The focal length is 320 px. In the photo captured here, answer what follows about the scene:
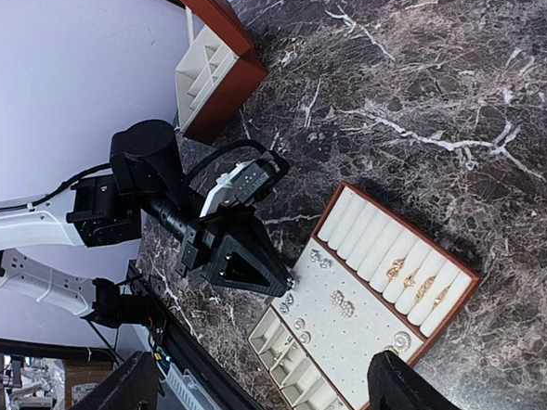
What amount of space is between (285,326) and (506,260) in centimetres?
21.4

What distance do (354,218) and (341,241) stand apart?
0.024 metres

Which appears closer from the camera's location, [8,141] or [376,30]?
[376,30]

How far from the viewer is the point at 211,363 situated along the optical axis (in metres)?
0.424

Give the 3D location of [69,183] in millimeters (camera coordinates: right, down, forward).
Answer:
(-246, -27, 329)

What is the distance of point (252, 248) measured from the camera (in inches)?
11.90

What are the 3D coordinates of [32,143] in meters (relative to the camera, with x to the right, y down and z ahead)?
(-0.556, -0.146, 0.580)

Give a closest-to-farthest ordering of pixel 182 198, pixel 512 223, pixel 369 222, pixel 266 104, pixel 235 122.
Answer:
1. pixel 512 223
2. pixel 369 222
3. pixel 182 198
4. pixel 266 104
5. pixel 235 122

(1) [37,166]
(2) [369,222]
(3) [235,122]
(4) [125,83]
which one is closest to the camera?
(2) [369,222]

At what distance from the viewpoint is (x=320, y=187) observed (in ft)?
1.134

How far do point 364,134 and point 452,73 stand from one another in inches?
4.36

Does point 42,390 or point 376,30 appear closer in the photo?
point 376,30

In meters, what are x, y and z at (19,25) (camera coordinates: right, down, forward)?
(-0.591, -0.427, 0.495)

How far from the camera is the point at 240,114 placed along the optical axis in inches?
20.01

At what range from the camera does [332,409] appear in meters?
0.243

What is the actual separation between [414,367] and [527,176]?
0.578 ft

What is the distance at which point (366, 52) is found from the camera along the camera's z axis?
0.332 m

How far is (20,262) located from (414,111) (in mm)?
569

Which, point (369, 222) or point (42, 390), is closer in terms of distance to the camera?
point (369, 222)

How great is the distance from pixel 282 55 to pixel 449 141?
12.12 inches

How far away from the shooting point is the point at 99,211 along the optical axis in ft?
1.026

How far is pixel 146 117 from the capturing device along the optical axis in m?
0.751

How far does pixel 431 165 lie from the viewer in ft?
0.832
